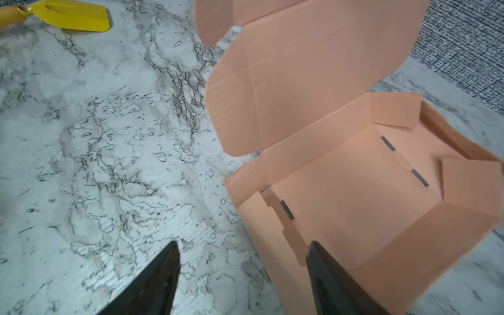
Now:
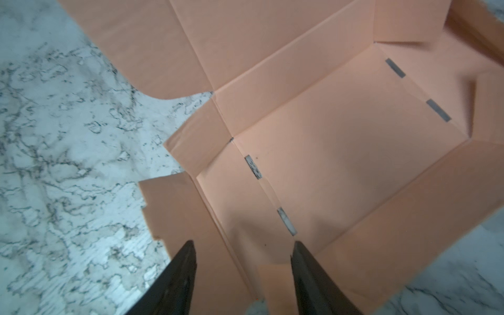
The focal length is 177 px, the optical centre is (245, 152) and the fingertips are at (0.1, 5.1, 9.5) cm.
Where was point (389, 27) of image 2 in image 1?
[382, 115]
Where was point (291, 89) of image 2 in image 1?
[314, 153]
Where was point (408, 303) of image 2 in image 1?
out of view
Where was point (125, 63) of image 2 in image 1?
[220, 129]
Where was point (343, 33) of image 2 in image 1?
[351, 116]
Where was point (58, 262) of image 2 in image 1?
[126, 265]
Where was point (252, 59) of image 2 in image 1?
[290, 130]
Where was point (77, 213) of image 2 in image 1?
[144, 225]
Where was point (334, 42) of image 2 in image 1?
[345, 121]
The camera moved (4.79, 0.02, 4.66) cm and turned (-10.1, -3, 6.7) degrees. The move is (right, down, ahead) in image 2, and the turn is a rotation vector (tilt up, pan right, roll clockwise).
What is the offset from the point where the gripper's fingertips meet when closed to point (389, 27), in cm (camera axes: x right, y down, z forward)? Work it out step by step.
In image 1: (382, 115)
Lens distortion: small, but non-square pixels can throw off triangulation
Depth by eye: about 14.8 cm
Right of the camera: about 12.1 cm
Down from the camera: about -9.8 cm
From the fingertips = (right, down, depth) - fingertips = (12.1, -9.8, 14.8) - (0.1, 5.1, 9.5) = (12.0, -14.9, 5.3) cm
Is that point where the fingertips would close? no
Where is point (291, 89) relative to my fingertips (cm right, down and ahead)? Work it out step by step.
In image 1: (314, 153)
Lens distortion: small
Without the rotation = (314, 153) rotated by (10.1, 3, -6.7) degrees = (324, 112)
Parallax in x = 324 - 291 = 33 px
Pixels from centre = 324 - 245 = 79 px
Depth = (focal length * move right - pixels from centre * move ahead) / parallax = (177 * 4.79 - 79 * 4.66) / 33 = (847.83 - 368.14) / 33 = 479.69 / 33 = 14.5 cm
Right of the camera: about 3.8 cm
Down from the camera: about -4.8 cm
From the fingertips = (right, down, depth) - fingertips = (3.8, -4.8, 14.5) - (0.1, 5.1, 9.5) = (3.7, -9.9, 5.0) cm
Is that point where the fingertips would close? no
